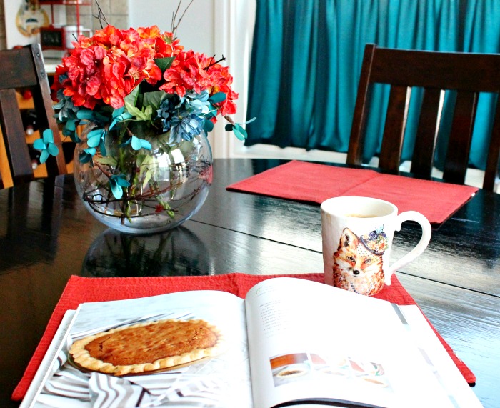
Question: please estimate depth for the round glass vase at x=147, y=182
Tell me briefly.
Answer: Around 1.33 meters.

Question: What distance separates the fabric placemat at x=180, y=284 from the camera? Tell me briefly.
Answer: That's 1.21 meters.

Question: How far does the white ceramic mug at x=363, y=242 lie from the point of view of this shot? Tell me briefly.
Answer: Roughly 1.17 meters from the viewpoint.

